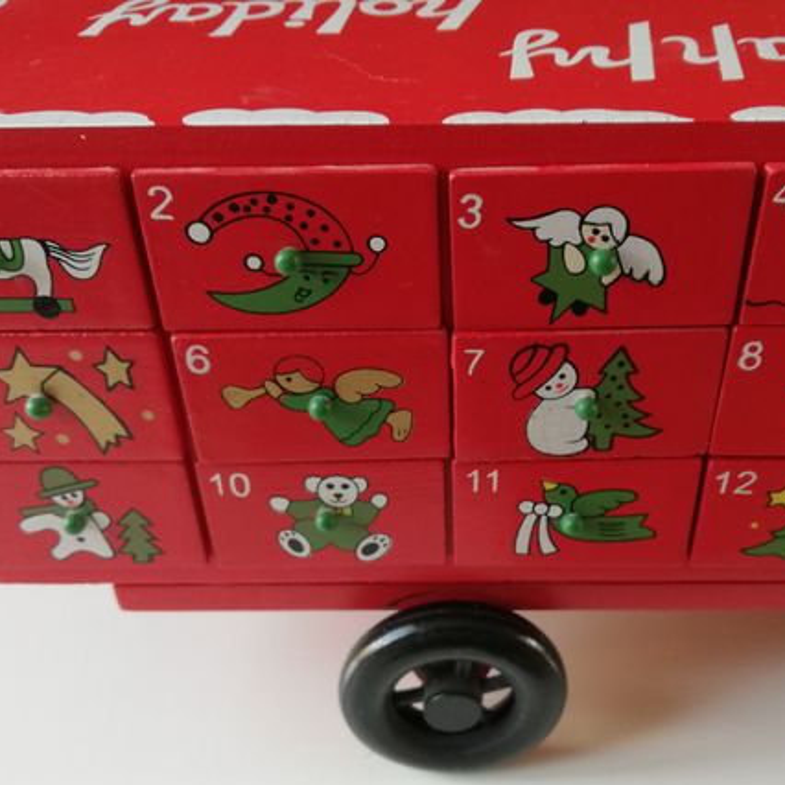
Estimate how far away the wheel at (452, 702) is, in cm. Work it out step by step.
Opposite edges: (339, 686), (566, 686)
Actual size ≈ 6.3 cm
Apparent size = 566 - 339 = 227 px
Focal length ≈ 970 px
Distance from the camera = focal length × actual size / apparent size = 970 × 6.3 / 227 = 26.9 cm
